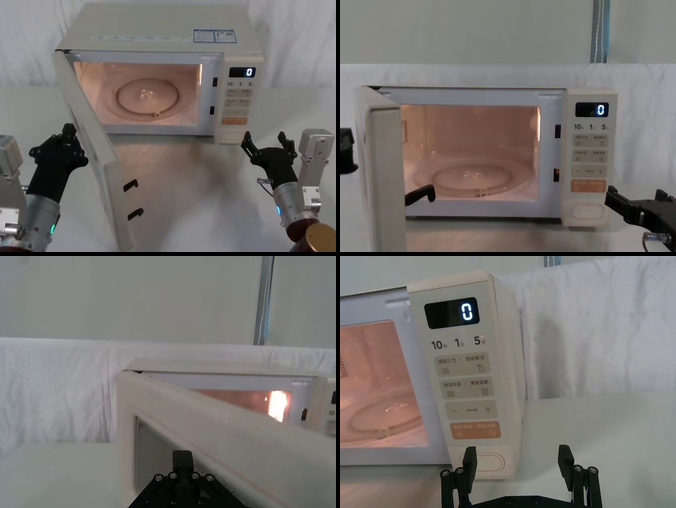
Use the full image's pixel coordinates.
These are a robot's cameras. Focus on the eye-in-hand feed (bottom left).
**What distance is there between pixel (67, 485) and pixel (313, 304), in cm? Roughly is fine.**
about 112 centimetres

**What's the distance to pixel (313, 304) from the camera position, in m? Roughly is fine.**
about 0.91 metres

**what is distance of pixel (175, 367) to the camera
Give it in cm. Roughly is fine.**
about 33 centimetres

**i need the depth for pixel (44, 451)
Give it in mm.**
about 573 millimetres

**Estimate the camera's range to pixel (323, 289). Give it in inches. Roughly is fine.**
about 35 inches

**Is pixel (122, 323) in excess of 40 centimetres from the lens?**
yes

